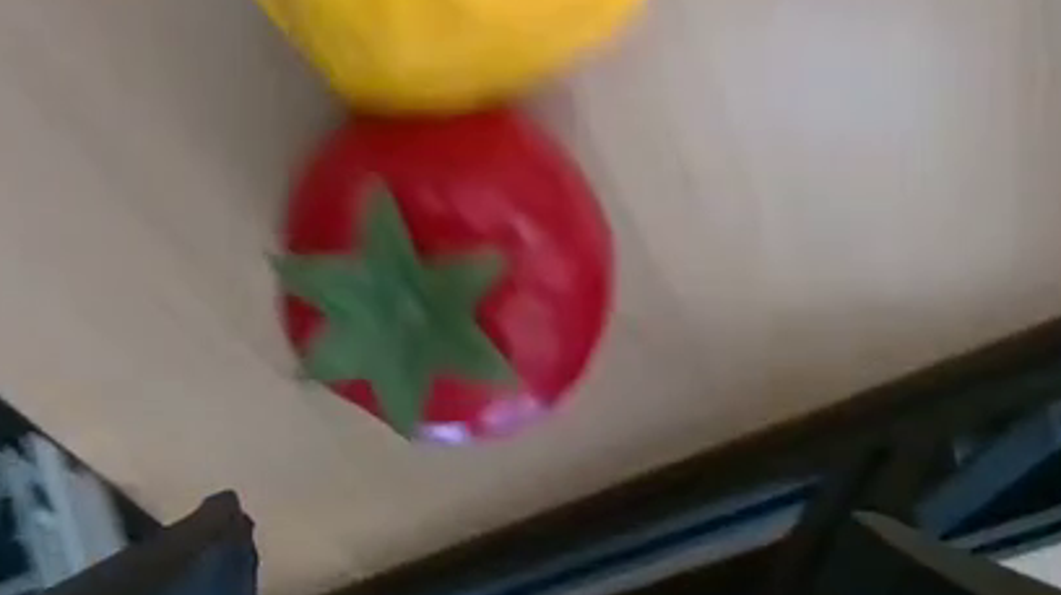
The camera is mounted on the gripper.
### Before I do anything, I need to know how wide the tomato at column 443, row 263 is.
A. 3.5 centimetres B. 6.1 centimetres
B.

